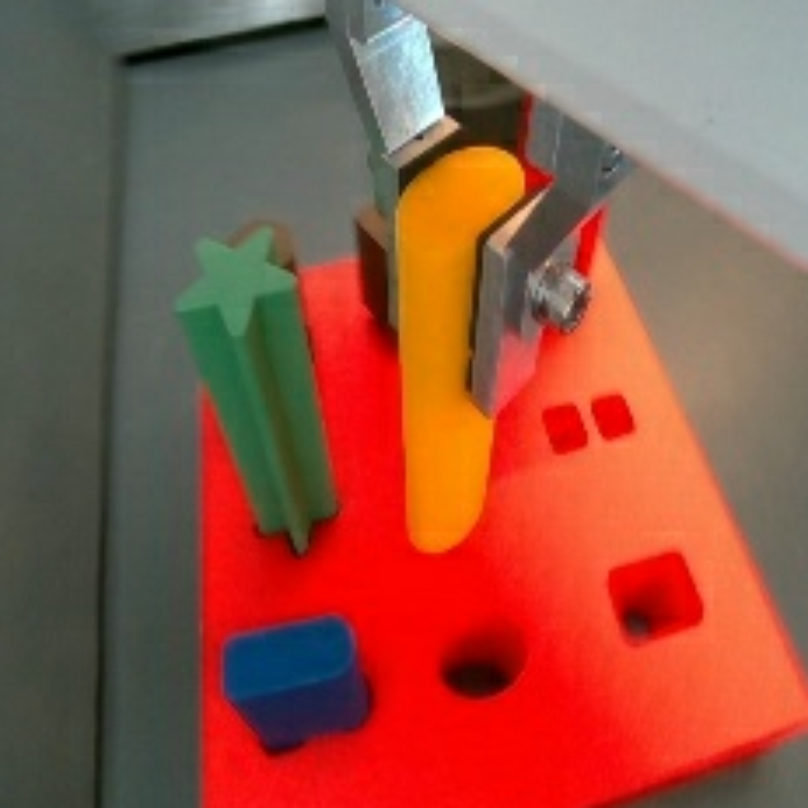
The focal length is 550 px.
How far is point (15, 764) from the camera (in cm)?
21.6
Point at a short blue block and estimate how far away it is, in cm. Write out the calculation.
Pixel: (295, 680)
Opposite edges: (227, 701), (359, 668)
Apparent span = √((359 - 227)² + (701 - 668)²) = 136 px
Physical span ≈ 3.9 cm
Distance = focal length · physical span / apparent span = 550 · 3.9 / 136 = 15.8 cm
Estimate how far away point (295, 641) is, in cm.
16.6
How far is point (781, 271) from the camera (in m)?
0.386
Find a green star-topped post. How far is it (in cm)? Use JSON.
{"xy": [260, 386], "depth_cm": 16.8}
